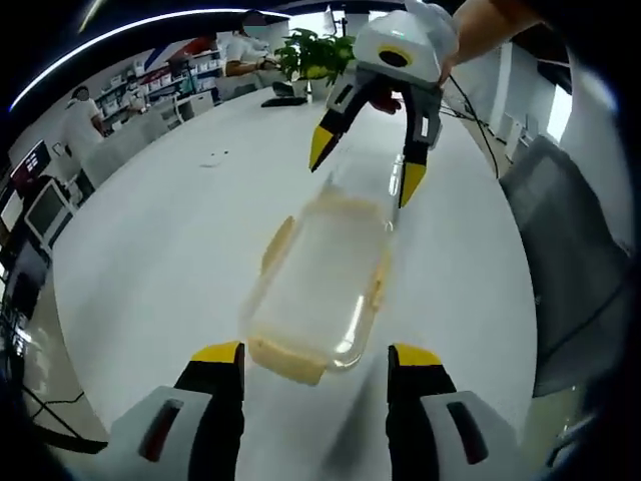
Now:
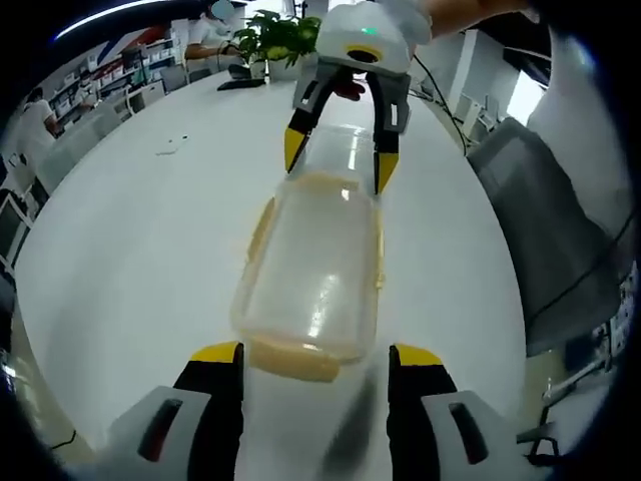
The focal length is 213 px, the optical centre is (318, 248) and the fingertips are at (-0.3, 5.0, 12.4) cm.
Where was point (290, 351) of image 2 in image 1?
[288, 353]
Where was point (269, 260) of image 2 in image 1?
[283, 272]
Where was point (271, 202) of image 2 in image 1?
[289, 221]
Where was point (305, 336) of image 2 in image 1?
[305, 340]
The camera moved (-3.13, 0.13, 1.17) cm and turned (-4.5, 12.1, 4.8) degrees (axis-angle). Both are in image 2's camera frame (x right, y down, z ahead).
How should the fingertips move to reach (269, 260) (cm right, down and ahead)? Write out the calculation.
Same point in image 1: (283, 272)
Lens distortion: small
Without the rotation = (283, 272) rotated by (4.5, -12.1, -4.8) degrees = (236, 261)
Disparity in x = 236 − 269 = -33 px
Pixels from centre = 236 − 318 = -82 px
Depth = (focal length × move right − pixels from centre × move ahead) ÷ disparity = (213 × (-3.13) − (-82) × 1.17) ÷ (-33) = (-666.69 − (-95.94)) ÷ (-33) = -570.75 ÷ (-33) = 17.3 cm
Right of the camera = (x − centre x) × depth ÷ focal length = (269 − 318) × 17.3 ÷ 213 = -4.0 cm
Down from the camera = (y − centre y) × depth ÷ focal length = (260 − 248) × 17.3 ÷ 213 = 1.0 cm
Offset = (right, down, depth) − fingertips = (-4.0, 1.0, 17.3) − (-0.3, 5.0, 12.4) = (-3.7, -4.0, 4.9) cm
Would closing now pinch that exact spot? no
